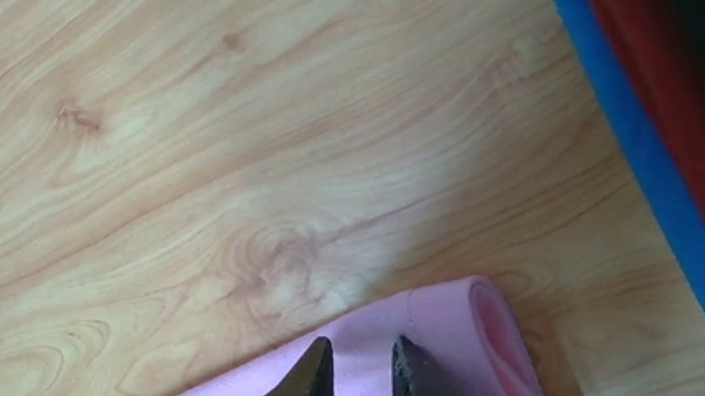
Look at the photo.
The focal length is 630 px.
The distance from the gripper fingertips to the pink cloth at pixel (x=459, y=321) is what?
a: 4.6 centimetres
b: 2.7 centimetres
b
